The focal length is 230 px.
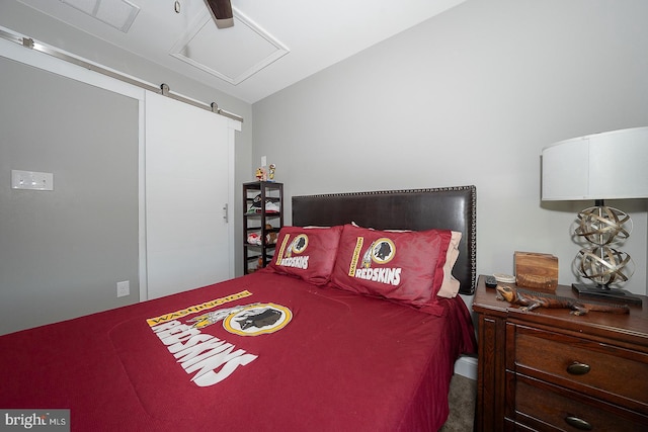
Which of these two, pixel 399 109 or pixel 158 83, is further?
pixel 158 83

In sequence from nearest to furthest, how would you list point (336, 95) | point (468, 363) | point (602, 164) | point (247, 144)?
1. point (602, 164)
2. point (468, 363)
3. point (336, 95)
4. point (247, 144)

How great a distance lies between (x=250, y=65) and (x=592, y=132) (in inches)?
105

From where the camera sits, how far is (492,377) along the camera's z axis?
3.21 feet

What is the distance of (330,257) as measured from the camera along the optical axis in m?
1.63

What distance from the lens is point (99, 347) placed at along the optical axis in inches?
34.3

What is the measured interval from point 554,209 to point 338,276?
1.32 metres

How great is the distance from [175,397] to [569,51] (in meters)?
2.35

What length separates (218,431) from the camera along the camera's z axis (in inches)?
21.3

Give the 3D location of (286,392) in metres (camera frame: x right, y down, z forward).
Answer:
(-0.11, 0.51, 0.66)

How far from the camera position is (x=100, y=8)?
1685mm

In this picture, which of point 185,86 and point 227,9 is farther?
point 185,86

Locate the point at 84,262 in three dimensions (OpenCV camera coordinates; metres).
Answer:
(-2.05, 0.40, 1.96)

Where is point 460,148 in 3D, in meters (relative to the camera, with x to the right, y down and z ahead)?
(0.95, -0.48, 1.60)

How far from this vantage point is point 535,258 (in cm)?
120

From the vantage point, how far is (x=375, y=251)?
1417mm

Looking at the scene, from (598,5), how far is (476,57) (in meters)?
0.54

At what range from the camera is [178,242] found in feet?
8.19

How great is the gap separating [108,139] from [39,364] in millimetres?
2005

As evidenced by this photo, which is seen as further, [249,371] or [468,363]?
[468,363]

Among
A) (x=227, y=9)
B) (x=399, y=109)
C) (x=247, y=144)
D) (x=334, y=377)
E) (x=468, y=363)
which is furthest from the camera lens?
(x=247, y=144)

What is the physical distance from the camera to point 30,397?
0.64m

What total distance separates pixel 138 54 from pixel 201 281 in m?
2.41
